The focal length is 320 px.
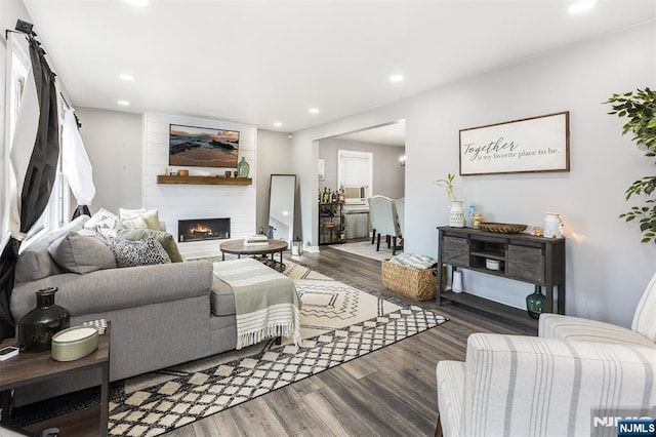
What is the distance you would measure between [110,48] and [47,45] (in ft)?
1.81

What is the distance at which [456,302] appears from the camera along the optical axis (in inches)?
140

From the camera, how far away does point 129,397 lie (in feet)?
6.17

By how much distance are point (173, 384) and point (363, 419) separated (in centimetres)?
121

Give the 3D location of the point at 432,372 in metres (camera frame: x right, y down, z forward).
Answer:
(0.73, 1.08, 2.20)

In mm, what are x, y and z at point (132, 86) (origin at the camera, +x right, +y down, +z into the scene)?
(-2512, -1694, 4059)

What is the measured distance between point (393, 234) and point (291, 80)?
3.51 meters

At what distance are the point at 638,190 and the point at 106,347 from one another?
3.36 m

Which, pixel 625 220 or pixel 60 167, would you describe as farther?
pixel 60 167

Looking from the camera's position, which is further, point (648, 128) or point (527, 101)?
point (527, 101)

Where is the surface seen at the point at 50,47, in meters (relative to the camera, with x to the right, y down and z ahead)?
(-2.61, -1.61, 2.97)

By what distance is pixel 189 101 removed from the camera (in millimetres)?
4723

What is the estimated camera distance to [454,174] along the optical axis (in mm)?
3736

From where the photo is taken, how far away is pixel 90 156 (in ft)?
17.0

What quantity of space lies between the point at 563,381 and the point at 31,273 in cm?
239

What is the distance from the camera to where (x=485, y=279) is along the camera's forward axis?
11.5 feet

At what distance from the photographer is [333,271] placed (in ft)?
16.2

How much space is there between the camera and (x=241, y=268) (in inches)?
114

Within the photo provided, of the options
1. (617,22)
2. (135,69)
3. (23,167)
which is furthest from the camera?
(135,69)

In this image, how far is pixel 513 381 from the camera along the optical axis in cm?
84

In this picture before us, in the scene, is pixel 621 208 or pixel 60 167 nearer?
pixel 621 208

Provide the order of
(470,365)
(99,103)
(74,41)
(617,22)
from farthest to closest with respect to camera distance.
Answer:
1. (99,103)
2. (74,41)
3. (617,22)
4. (470,365)

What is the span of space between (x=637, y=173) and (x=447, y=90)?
203cm
